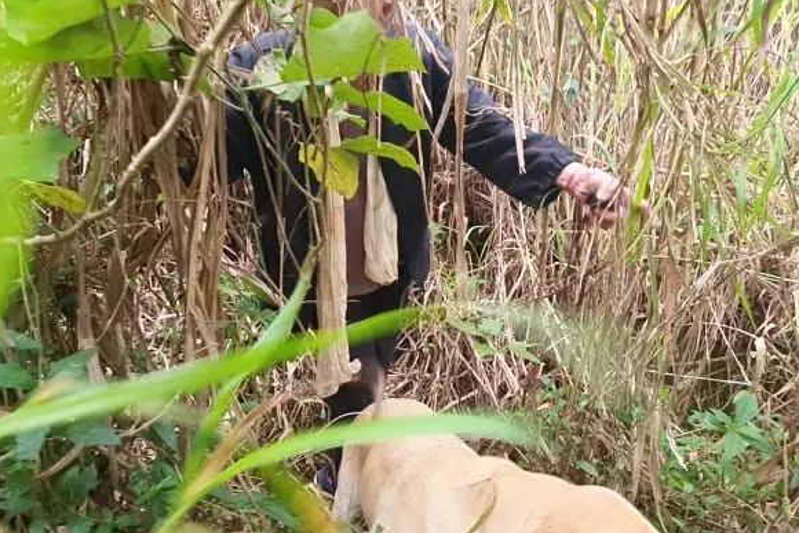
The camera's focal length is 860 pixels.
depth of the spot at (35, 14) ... 1.08 meters
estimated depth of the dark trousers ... 2.62 meters
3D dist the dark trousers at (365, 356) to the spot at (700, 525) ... 1.07 meters
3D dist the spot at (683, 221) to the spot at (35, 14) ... 1.33 meters
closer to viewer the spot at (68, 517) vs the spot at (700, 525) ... The spot at (68, 517)
